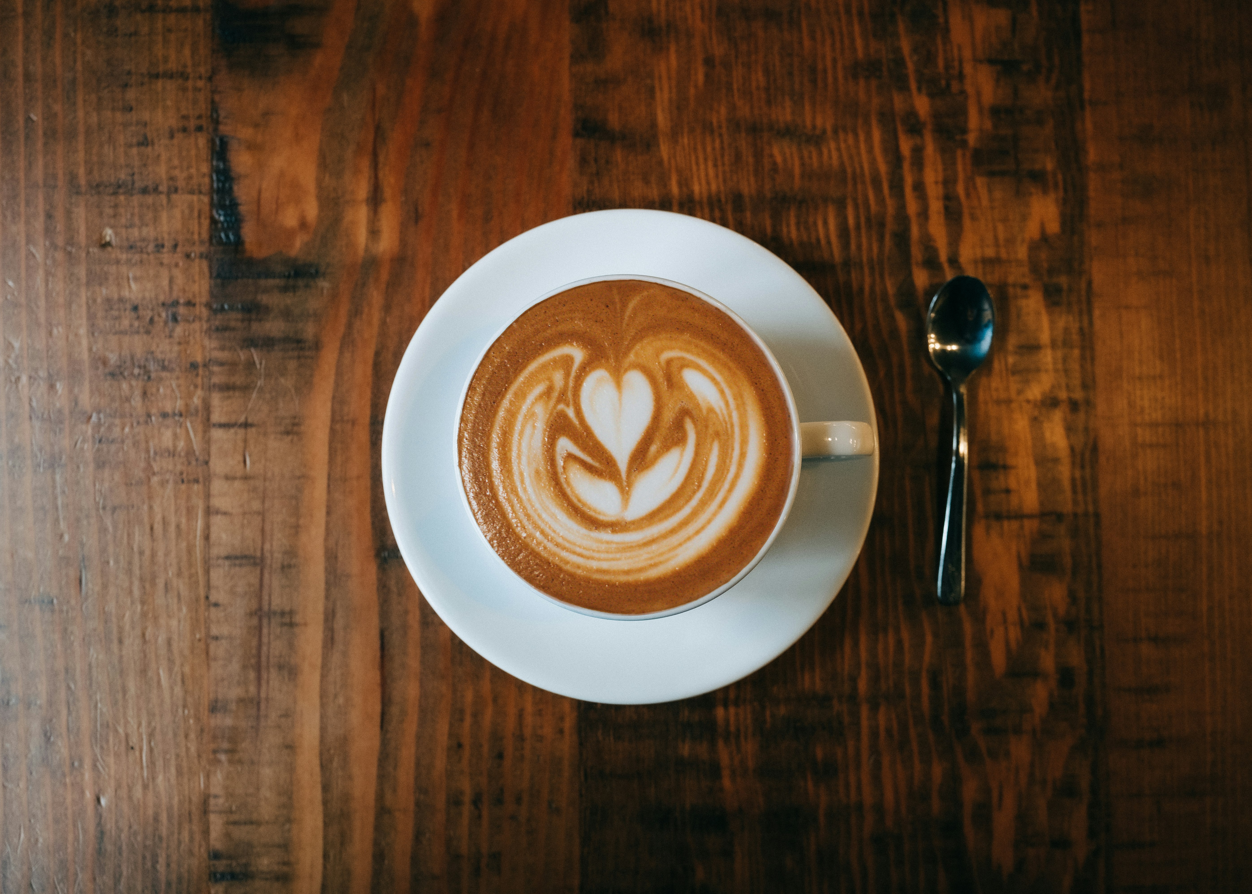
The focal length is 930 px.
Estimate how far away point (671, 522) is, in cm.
27.9
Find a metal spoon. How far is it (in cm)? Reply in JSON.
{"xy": [954, 365], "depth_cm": 33.5}
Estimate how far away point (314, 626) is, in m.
0.34
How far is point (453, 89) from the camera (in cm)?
34.1
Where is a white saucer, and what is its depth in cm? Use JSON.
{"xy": [566, 631], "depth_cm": 29.9}
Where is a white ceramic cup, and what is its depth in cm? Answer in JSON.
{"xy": [801, 446], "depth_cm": 27.1}
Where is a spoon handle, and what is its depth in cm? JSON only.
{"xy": [955, 511], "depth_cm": 33.0}
